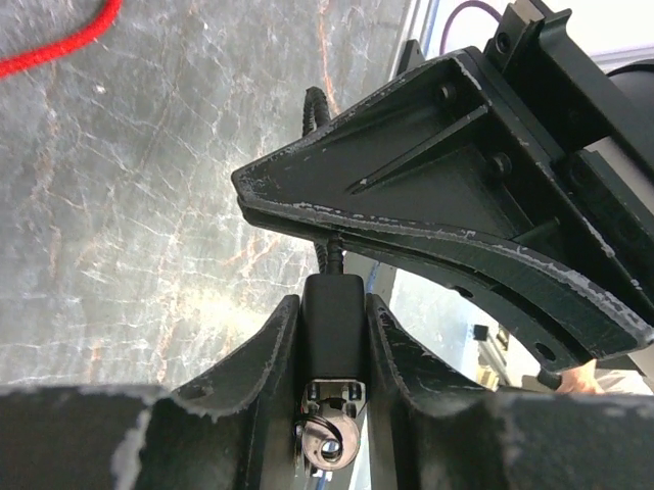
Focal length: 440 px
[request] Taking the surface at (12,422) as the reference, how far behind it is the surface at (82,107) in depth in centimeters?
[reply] 15.6
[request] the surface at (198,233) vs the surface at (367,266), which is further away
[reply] surface at (367,266)
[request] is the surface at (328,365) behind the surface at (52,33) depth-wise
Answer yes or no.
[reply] No
